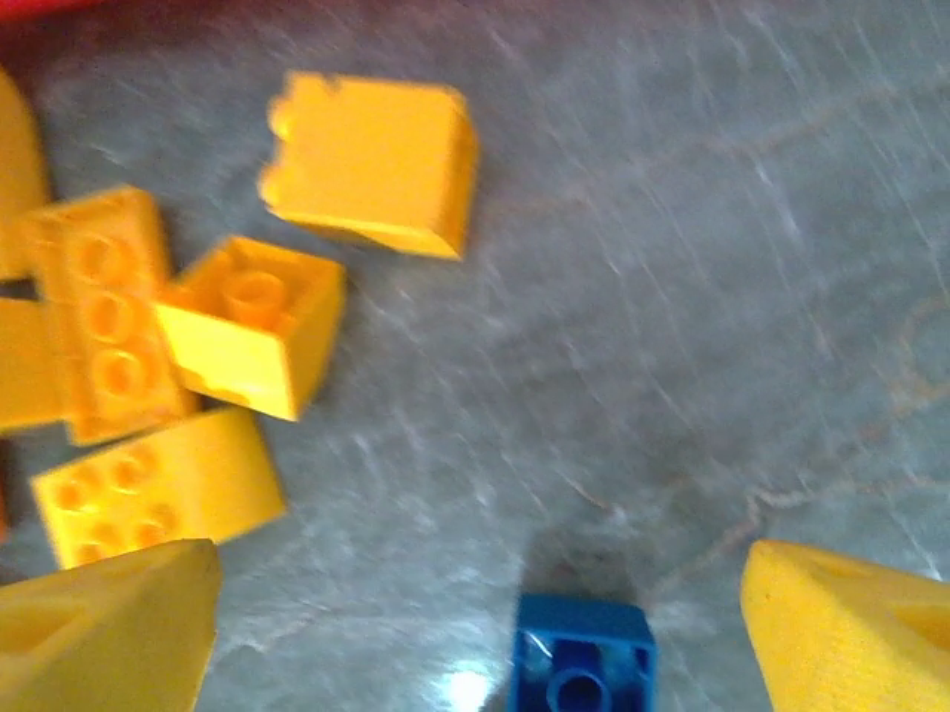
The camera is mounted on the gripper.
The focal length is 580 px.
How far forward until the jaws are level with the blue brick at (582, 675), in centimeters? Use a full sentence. Looking down the gripper's axis, the fingertips are behind the blue brick at (582, 675) by 1.6 centimeters.
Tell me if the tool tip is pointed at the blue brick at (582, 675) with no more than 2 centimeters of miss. No.
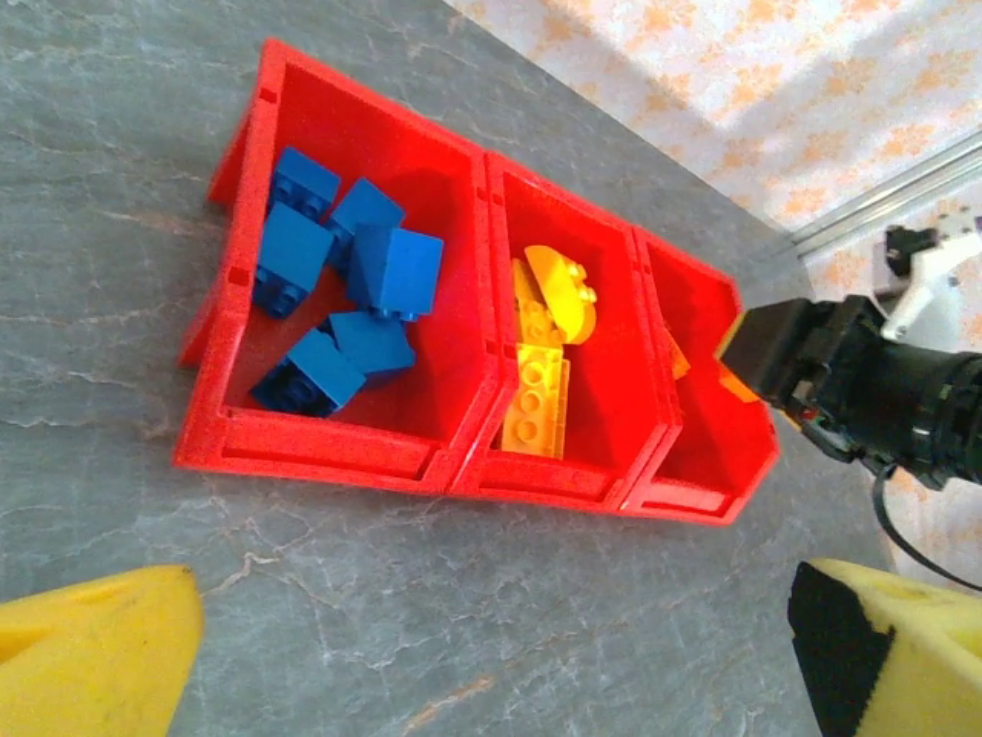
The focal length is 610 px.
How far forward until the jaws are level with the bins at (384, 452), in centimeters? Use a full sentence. Looking down the gripper's axis, the fingertips are behind the bins at (384, 452) by 15.3 centimeters.
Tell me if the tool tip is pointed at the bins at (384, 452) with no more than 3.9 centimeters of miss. No.
